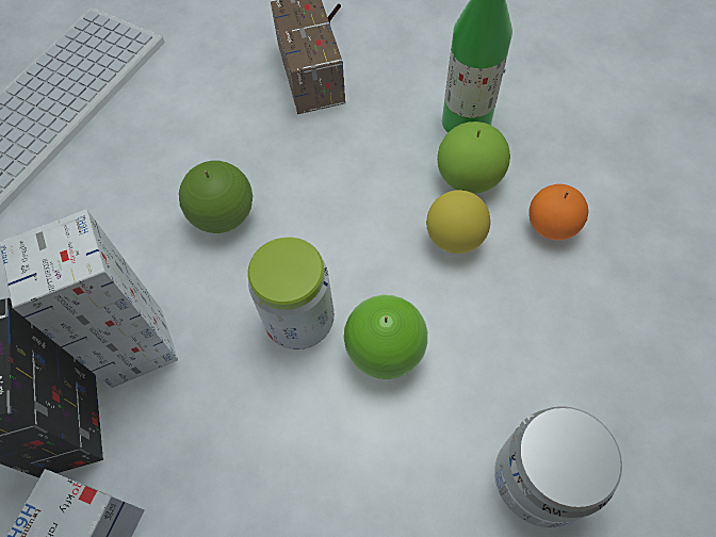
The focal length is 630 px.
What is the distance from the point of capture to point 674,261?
26.58 inches

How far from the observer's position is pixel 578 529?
55.5 centimetres

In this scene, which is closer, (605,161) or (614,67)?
(605,161)

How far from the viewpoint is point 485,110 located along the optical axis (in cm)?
71.8

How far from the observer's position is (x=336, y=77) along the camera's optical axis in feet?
2.458

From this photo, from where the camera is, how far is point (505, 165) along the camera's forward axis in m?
0.680

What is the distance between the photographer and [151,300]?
2.046 ft

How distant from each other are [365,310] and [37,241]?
282 millimetres

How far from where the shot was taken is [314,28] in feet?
2.483

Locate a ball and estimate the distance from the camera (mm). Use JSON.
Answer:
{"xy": [458, 222], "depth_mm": 634}

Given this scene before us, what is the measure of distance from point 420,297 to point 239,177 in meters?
0.232

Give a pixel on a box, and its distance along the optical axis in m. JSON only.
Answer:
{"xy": [10, 392], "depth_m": 0.449}

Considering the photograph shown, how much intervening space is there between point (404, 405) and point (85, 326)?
0.300 m

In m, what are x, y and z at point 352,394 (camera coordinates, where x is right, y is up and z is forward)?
(-0.006, -0.124, 0.617)

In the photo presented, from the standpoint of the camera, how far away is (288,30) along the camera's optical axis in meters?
0.757

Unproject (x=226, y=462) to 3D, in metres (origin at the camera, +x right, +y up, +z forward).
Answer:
(-0.124, -0.184, 0.589)

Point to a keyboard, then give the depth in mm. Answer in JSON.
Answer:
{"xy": [4, 147], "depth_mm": 756}

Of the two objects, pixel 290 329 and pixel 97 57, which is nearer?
pixel 290 329

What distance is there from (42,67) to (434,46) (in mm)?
520

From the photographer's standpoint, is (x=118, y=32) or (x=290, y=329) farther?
(x=118, y=32)

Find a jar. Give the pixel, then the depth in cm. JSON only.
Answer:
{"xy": [558, 467], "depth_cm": 48.6}
